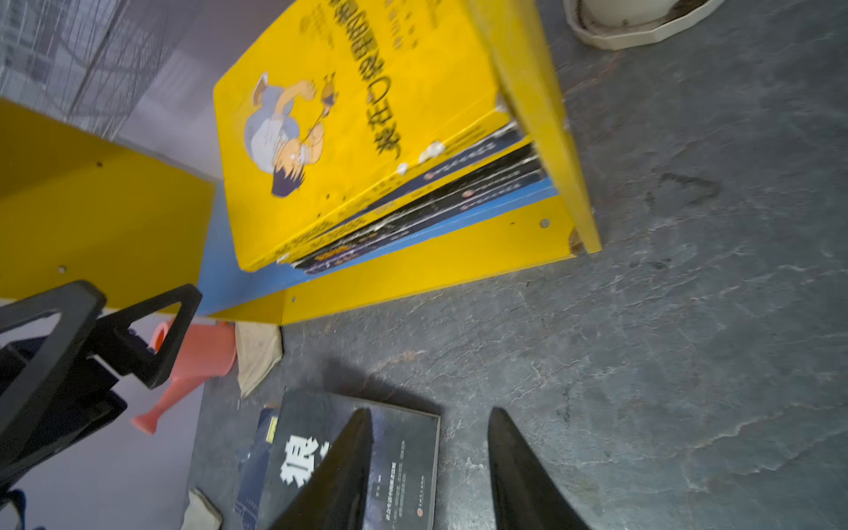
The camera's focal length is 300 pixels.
How much should the hand move in the plane perpendicular to the gripper's axis to point right at the yellow cartoon book @ (349, 128)?
[a] 4.2 cm to the right, 7.2 cm down
[b] 4.2 cm to the right, 7.2 cm up
[c] 4.2 cm to the left, 7.2 cm down
[d] 4.2 cm to the left, 7.2 cm up
[d]
Would a 8 cm advance of the TCP along its approach vector fall short of the yellow cartoon book @ (349, 128)?
[a] No
[b] Yes
[b]
